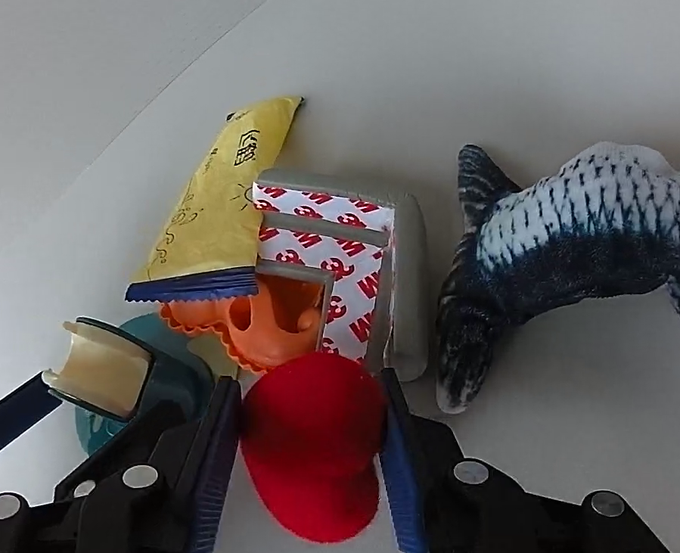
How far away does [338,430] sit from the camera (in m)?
0.101

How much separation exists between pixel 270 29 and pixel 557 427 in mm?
336

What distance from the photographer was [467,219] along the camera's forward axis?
0.155 metres

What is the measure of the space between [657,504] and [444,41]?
0.792 ft

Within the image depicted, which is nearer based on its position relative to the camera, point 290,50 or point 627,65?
point 627,65

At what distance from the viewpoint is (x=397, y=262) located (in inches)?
5.39

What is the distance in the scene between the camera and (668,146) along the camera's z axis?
0.490ft

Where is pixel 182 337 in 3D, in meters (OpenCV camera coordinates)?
(-0.068, 0.027, 0.193)

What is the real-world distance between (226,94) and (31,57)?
15.6 centimetres

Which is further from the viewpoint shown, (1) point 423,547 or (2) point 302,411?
(2) point 302,411

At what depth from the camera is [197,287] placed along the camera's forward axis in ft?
0.489

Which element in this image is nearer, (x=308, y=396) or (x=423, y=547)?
(x=423, y=547)

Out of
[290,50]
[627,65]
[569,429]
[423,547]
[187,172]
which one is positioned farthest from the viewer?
[290,50]

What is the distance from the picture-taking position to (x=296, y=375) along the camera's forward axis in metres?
0.107

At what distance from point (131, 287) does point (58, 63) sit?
0.807 feet

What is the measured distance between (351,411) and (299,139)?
170 millimetres

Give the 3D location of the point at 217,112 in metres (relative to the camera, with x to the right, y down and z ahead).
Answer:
(-0.080, -0.109, 0.288)

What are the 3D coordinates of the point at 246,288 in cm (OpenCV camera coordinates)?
(-3.0, 0.4, 14.6)

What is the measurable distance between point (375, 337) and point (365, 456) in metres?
0.044

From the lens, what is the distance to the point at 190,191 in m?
0.186

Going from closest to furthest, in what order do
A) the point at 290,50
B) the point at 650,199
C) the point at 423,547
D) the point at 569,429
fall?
the point at 423,547, the point at 650,199, the point at 569,429, the point at 290,50

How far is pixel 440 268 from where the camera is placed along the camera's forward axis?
0.542ft

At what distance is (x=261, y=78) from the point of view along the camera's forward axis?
289 millimetres
